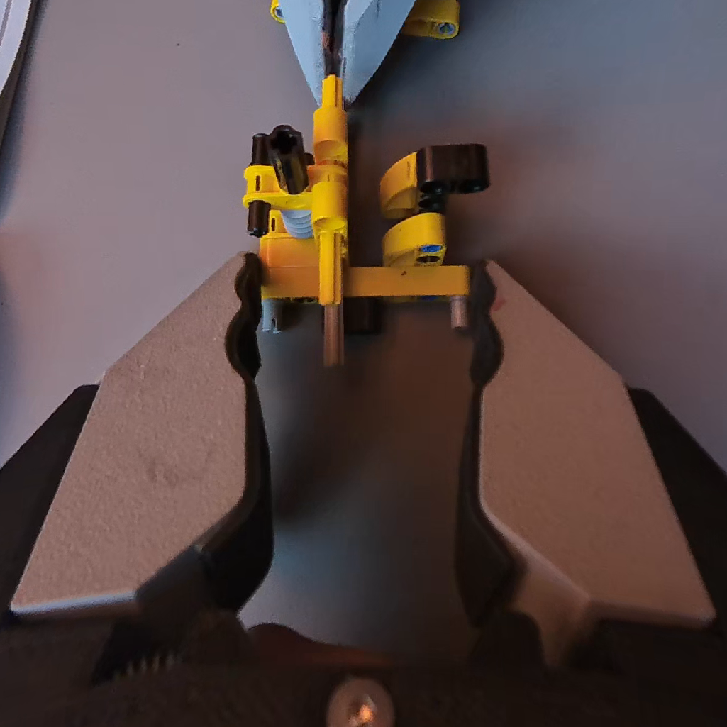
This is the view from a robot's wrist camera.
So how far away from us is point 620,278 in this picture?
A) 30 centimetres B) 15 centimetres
B
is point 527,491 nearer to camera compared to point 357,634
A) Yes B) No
A
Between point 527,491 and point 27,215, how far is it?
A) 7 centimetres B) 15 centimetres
B
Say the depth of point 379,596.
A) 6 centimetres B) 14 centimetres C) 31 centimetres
B
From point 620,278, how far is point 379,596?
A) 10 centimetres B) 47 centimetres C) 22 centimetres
A
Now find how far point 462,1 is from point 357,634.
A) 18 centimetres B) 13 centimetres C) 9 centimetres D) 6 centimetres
A
